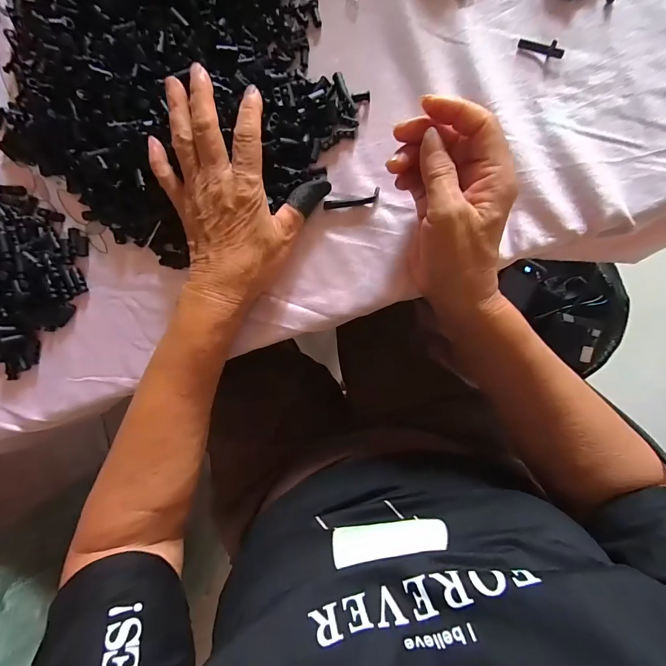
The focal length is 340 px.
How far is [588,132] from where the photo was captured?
0.269 metres

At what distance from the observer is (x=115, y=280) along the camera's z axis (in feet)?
1.093

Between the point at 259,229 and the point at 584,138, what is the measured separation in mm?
266

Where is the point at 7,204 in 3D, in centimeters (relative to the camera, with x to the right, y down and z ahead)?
(-32.5, -12.8, 34.0)

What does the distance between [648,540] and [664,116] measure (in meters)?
0.310

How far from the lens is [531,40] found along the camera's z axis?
27.0 cm

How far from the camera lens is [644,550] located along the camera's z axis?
22.8 centimetres

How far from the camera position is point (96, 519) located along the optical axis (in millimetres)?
249

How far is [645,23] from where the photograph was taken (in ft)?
0.856

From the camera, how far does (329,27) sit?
0.974 feet

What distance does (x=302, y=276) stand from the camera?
30.7 centimetres

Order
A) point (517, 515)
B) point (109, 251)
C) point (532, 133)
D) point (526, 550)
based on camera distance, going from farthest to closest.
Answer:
point (109, 251), point (532, 133), point (517, 515), point (526, 550)

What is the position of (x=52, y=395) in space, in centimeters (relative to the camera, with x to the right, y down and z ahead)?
(-28.6, 6.4, 34.7)

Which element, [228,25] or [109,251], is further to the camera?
[109,251]

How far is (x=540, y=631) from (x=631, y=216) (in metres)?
0.290

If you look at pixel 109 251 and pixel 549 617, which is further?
pixel 109 251

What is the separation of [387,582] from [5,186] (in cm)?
48.5

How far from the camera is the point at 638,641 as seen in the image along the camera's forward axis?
0.159 m

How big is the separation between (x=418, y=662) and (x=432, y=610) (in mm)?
29

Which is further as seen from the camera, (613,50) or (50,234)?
(50,234)

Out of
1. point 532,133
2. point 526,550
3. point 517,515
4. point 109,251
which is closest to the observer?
point 526,550

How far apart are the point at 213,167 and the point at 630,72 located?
328 mm

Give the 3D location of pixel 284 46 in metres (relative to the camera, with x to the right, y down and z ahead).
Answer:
(-0.042, -0.249, 0.297)
